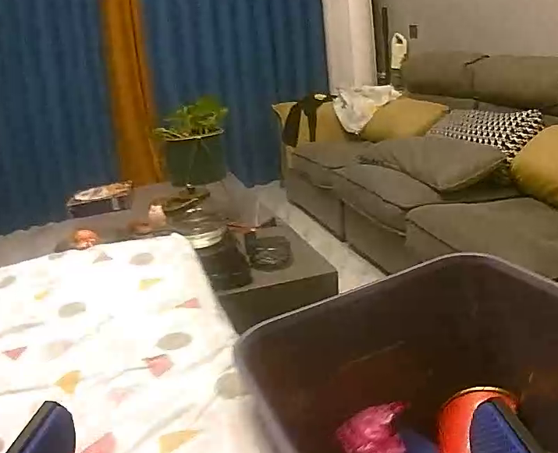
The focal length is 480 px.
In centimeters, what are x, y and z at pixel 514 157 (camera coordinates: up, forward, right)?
(27.5, 166.1, 88.6)

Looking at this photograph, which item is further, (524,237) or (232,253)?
(524,237)

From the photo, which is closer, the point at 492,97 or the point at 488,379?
the point at 488,379

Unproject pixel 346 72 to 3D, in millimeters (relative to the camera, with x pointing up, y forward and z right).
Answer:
(1083, 3235, 466)

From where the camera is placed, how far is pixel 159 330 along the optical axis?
1.464 feet

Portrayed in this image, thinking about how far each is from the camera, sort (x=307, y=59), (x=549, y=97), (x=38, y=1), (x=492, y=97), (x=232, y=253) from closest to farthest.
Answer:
1. (x=232, y=253)
2. (x=549, y=97)
3. (x=492, y=97)
4. (x=38, y=1)
5. (x=307, y=59)

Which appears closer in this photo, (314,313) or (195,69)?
(314,313)

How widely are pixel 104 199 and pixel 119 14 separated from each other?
6.020 ft

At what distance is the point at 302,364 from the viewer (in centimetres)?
36.6

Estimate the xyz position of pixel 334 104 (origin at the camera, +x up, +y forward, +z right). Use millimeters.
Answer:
(725, 2797, 328)

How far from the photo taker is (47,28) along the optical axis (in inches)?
110.58

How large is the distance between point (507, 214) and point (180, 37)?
253.8 cm

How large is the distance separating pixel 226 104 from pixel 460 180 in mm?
2095

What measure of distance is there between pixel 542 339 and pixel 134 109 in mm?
3191

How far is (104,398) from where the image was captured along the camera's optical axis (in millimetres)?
347

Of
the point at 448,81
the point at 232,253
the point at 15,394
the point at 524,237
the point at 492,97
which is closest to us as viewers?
the point at 15,394

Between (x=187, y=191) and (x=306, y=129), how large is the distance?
1.80m

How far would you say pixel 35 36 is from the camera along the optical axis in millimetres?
2795

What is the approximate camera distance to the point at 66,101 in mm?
2988

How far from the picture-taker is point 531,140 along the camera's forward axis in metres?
1.64

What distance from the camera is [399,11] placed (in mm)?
3072

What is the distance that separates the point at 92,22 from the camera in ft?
9.51

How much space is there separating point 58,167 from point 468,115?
2.59 m
